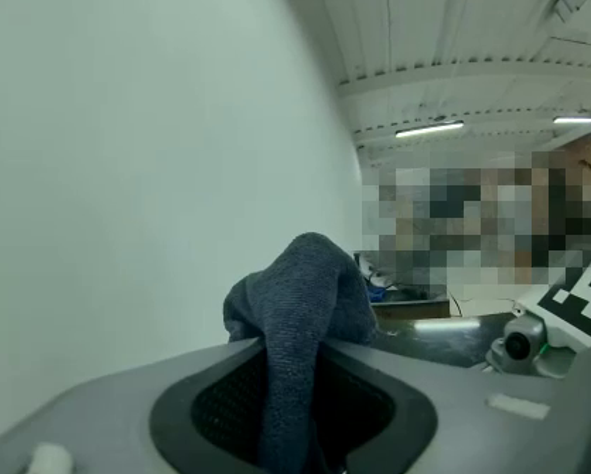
Input: Pick the farther one: the spot at <222, 388> or the spot at <308, 392>.
Output: The spot at <308, 392>.
Input: Guess how far the bunched dark blue knitted cloth seen at <300, 287> is from the lens. Use meters.
Output: 0.099 m.
Input: what depth is the spot at <392, 50> at
Use meters.
Output: 1.712 m.
Input: What's the distance from my viewpoint to the spot at <245, 146> (meters)?
Output: 0.347 m.
